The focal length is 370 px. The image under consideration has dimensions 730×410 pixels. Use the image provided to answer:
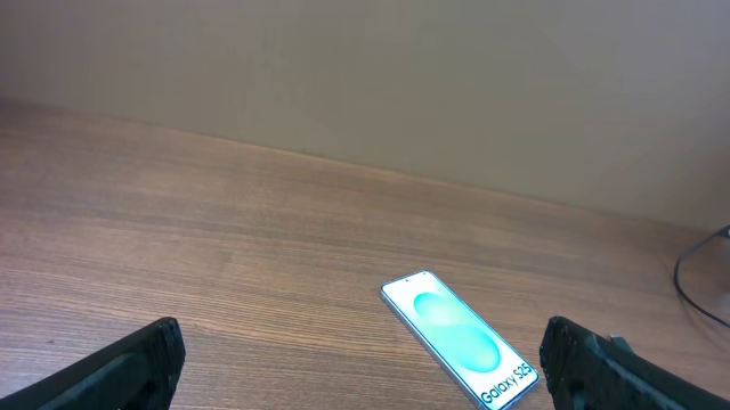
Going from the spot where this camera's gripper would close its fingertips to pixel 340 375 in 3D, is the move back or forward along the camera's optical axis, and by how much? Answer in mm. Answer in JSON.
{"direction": "forward", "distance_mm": 183}

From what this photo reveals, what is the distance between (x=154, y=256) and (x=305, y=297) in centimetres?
14.5

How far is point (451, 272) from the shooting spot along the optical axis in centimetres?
42.1

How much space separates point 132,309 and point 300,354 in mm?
136

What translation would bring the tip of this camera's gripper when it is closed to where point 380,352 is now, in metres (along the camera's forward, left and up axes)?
(0.209, -0.013, -0.087)

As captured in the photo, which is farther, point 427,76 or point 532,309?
point 427,76

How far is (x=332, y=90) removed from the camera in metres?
0.564

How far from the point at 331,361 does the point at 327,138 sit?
15.54 inches

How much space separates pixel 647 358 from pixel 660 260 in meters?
0.271

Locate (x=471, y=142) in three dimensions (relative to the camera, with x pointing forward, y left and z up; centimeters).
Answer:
(61.3, -17.5, 10.5)

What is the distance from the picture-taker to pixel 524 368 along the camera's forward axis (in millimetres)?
315

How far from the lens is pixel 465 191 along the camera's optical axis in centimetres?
62.5

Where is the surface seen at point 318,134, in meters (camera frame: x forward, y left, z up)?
(0.601, 0.077, 0.116)

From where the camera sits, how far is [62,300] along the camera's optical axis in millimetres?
279

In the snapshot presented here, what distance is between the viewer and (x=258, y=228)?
0.414 meters

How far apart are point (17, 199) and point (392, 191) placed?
43.7 centimetres

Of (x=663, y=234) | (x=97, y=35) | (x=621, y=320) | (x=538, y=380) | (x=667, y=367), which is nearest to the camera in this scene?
(x=538, y=380)

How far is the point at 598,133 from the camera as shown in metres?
0.609

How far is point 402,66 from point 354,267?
1.046 feet

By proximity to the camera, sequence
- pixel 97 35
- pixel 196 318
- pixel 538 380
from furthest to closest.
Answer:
1. pixel 97 35
2. pixel 538 380
3. pixel 196 318

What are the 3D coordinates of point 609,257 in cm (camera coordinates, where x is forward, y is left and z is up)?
(53.7, -35.7, -7.6)

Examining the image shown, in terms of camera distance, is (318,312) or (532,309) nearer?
(318,312)

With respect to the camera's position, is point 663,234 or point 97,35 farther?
point 663,234

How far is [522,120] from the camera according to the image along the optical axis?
0.594 metres

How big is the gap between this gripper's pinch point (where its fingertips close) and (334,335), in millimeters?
227

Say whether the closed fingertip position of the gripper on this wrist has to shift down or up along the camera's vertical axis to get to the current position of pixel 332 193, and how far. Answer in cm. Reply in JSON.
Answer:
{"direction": "up", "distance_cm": 5.2}

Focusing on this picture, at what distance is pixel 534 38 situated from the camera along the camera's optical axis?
0.528m
